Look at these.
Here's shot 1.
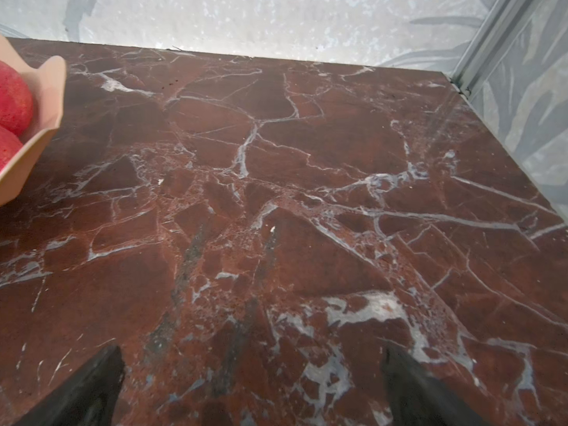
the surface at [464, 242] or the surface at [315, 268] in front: surface at [315, 268]
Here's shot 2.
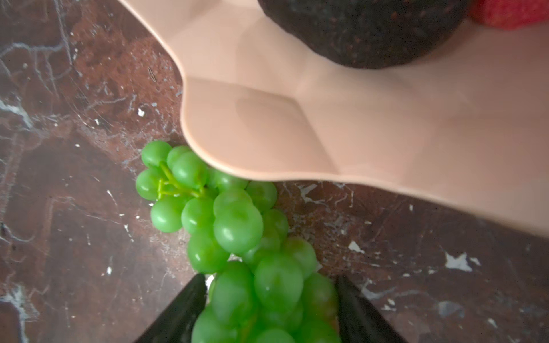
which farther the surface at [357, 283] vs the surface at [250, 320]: surface at [357, 283]
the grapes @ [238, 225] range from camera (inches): 3.0
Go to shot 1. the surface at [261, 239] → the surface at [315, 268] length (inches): 1.7
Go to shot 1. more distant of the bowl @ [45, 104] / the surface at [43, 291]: bowl @ [45, 104]
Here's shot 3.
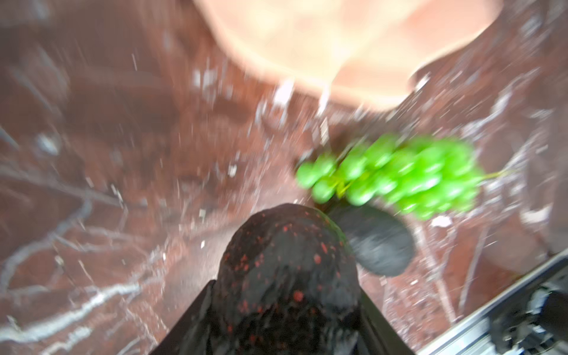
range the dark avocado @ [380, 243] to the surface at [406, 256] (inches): 1.1
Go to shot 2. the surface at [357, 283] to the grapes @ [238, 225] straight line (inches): 3.2
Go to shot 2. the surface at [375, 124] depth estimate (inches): 3.2
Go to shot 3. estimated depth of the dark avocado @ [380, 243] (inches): 6.3
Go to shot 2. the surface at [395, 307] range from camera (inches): 4.2
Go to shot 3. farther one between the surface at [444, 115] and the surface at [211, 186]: surface at [444, 115]
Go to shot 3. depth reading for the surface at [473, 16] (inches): 5.7
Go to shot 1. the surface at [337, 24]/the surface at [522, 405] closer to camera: surface at [522, 405]
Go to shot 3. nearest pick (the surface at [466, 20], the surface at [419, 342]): surface at [466, 20]
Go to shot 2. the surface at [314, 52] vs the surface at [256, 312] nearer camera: surface at [256, 312]
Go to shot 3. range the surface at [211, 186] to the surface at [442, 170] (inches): 7.5
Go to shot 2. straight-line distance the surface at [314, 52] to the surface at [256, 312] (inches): 4.8
